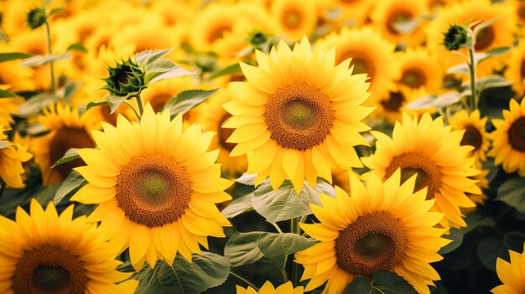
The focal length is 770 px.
Looking at the picture, what's the actual width of the sunflower center disc seen at x=153, y=189 in inches? Return JSON.
=> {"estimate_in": 3.6}
Camera distance of the sunflower seen at x=153, y=186 in inches? Return JSON.
=> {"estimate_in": 36.7}
In this image, is the sunflower seen at x=153, y=186 narrower than 3.4 in? Return JSON.
=> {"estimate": false}
Quick one: depth of the green flower bud seen at x=125, y=79 in inches? Return JSON.
=> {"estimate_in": 38.8}
Grasp planning: width of the green flower bud seen at x=125, y=79 in inches? Return JSON.
=> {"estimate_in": 2.2}
Give me the depth of the sunflower center disc seen at x=153, y=189. Answer in inches. Return JSON.
=> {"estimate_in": 36.7}
